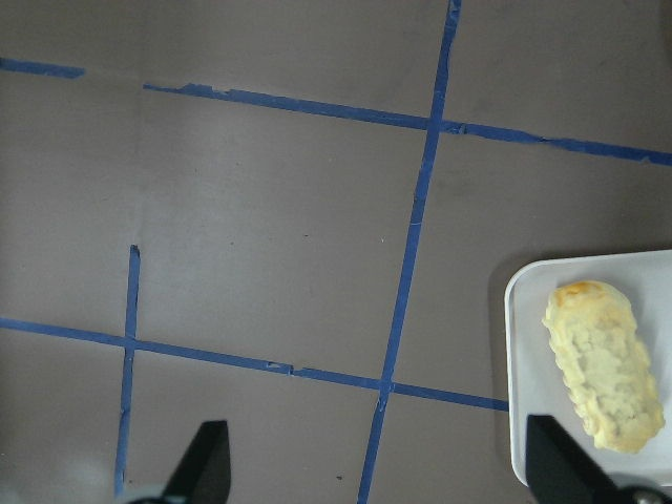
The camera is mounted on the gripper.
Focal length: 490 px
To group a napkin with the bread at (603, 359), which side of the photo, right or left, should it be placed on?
Right

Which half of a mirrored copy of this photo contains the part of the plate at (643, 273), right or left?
Left

